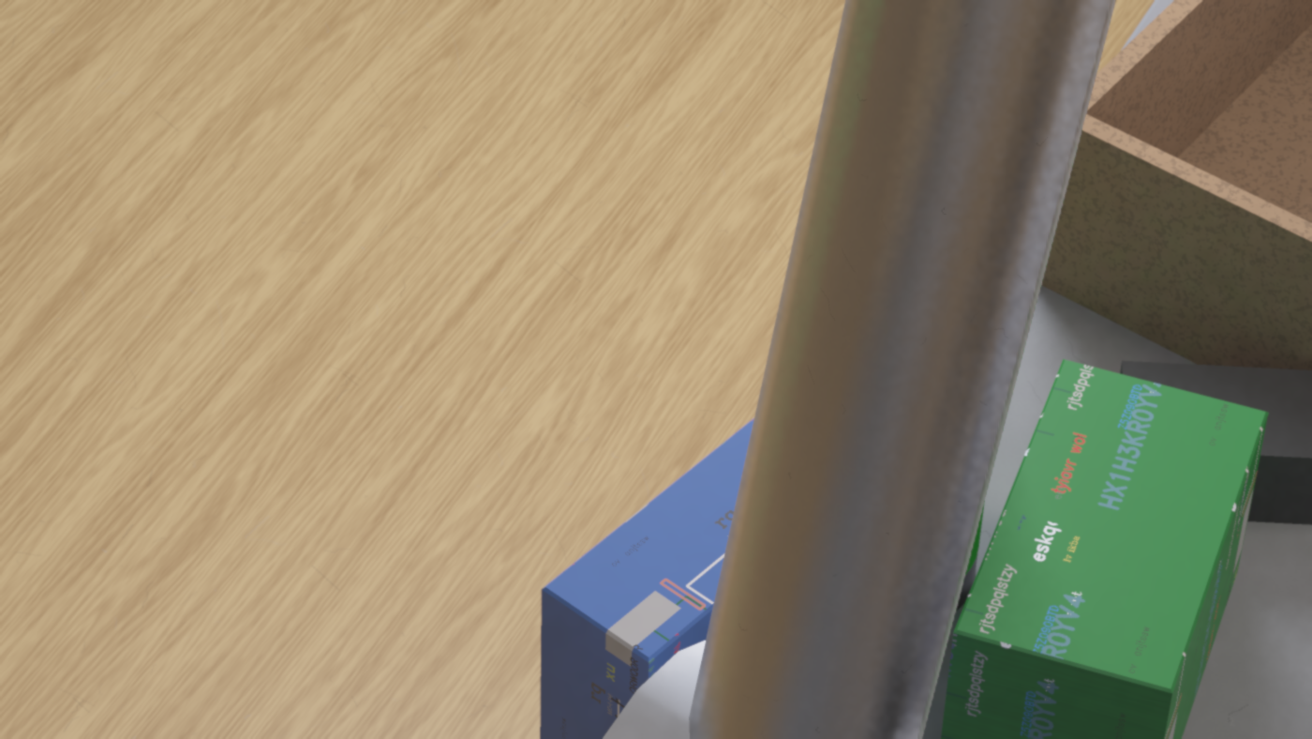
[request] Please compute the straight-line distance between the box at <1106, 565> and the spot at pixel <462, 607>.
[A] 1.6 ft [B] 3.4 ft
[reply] [B] 3.4 ft
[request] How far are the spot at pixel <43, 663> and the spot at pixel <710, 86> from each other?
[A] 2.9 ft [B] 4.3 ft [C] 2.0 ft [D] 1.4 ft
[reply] [C] 2.0 ft
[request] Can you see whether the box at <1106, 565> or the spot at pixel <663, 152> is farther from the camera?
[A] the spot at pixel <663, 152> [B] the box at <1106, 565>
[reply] [A] the spot at pixel <663, 152>
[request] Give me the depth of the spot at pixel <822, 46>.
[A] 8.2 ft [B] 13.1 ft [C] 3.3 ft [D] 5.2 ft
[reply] [A] 8.2 ft
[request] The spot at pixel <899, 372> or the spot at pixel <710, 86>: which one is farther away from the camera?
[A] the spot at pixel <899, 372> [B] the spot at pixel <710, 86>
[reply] [B] the spot at pixel <710, 86>
